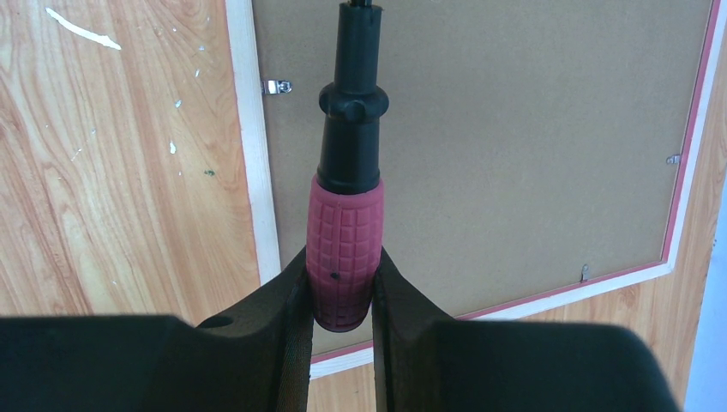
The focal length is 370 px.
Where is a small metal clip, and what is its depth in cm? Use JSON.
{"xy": [273, 86], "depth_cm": 22.1}
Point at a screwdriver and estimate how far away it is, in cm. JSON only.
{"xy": [344, 236], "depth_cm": 9.7}
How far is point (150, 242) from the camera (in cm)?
22.7
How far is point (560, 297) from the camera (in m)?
0.353
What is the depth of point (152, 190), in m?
0.221
